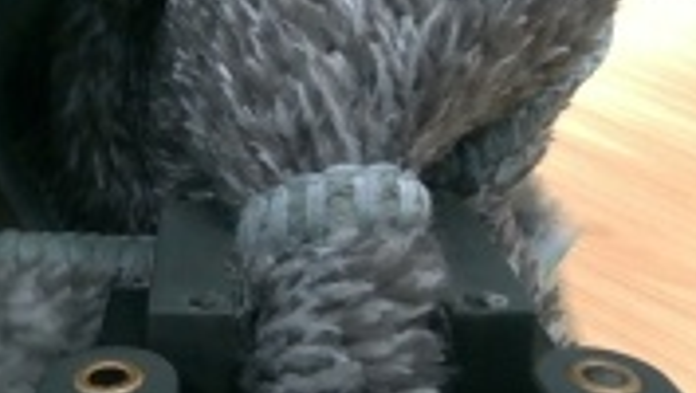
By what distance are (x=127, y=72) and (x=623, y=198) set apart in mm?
327

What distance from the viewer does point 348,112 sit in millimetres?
83

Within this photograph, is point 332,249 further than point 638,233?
No

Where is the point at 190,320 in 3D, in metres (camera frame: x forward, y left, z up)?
(0.071, 0.013, -0.010)

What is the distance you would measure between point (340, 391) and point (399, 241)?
0.047ft

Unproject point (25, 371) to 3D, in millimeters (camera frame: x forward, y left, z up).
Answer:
(85, 33, -18)

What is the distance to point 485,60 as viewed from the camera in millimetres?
90

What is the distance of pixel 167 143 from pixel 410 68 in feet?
0.089

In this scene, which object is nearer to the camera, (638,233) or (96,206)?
(96,206)

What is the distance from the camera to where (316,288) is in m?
0.076

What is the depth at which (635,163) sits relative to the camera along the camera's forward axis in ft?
1.341

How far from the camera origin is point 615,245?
1.187 ft

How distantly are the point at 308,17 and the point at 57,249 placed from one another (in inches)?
1.42

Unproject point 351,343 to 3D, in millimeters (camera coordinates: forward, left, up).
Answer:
(74, 0, -13)

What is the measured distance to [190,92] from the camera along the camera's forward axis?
0.086 metres

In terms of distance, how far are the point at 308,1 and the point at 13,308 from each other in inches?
1.73

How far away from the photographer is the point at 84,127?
93 mm

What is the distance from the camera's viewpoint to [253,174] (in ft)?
0.275

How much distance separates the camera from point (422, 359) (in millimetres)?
76

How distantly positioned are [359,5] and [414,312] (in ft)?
0.099
